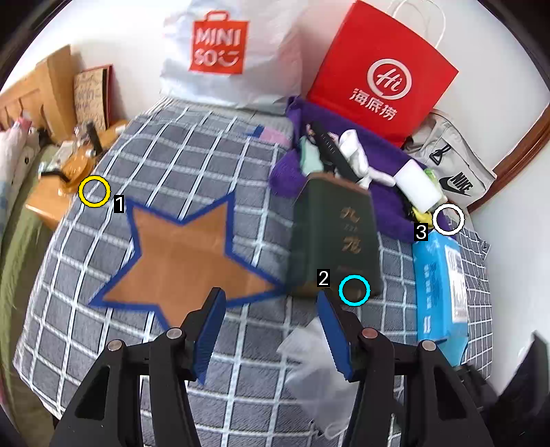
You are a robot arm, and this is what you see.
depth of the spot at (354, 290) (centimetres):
16.3
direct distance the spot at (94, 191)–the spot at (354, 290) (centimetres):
29.9
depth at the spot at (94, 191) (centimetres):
18.3
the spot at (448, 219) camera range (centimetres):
37.8
